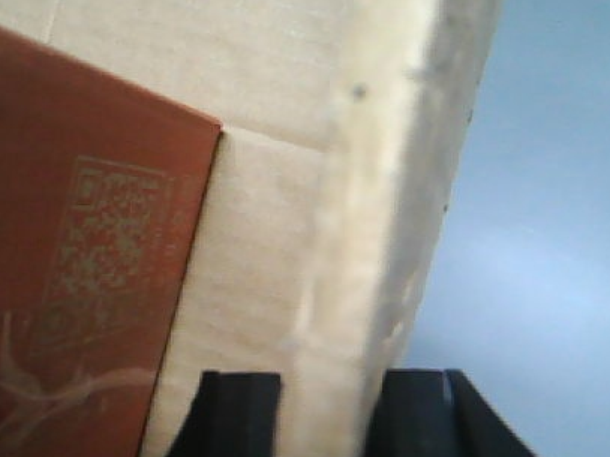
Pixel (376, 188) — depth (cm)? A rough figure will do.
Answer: 8 cm
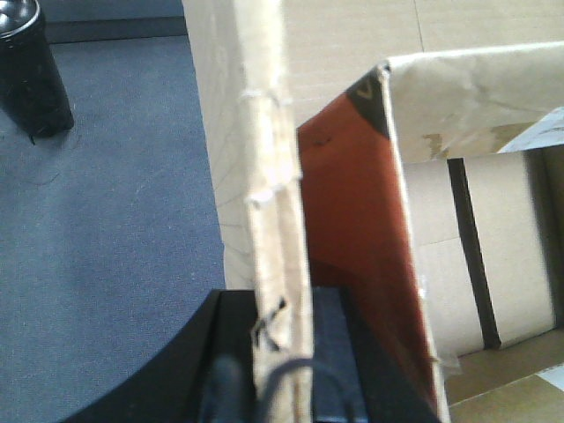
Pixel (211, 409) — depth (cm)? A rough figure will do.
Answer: 7 cm
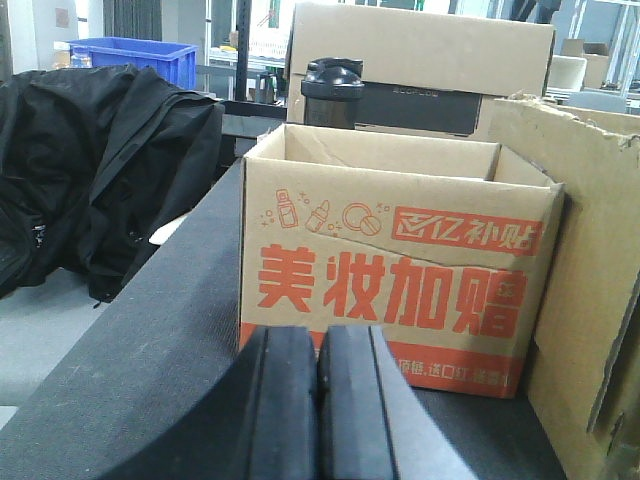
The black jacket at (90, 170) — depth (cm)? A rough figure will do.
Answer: 101 cm
